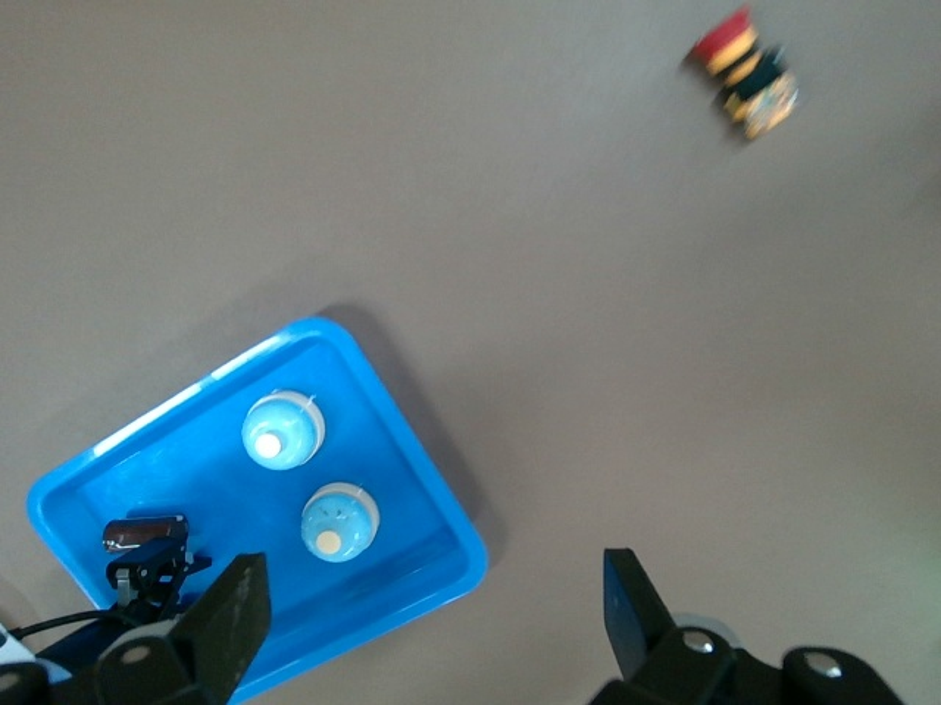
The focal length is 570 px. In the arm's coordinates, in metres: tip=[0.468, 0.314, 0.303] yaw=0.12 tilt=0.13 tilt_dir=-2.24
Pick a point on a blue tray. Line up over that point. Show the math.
Blue tray: pixel (178, 461)
Where the gripper would land: (490, 352)
Offset right in the image ≈ -0.268 m
Offset up in the image ≈ -0.095 m
Image right, in the arm's axes = (cos(yaw), sin(yaw)) = (cos(0.12), sin(0.12)) = (0.993, 0.120)
Image up, in the arm's axes = (-sin(yaw), cos(yaw)) = (-0.120, 0.993)
Move = offset right × image right + offset up × image up = -0.268 × (0.993, 0.120) + (-0.095) × (-0.120, 0.993) = (-0.255, -0.126) m
Target = tip + move = (0.468, 0.314) + (-0.255, -0.126) = (0.213, 0.188) m
Distance to move = √((-0.255)² + (-0.126)²) = 0.284 m
Already lined up (within 0.02 m)? 0.284 ≥ 0.02, so no
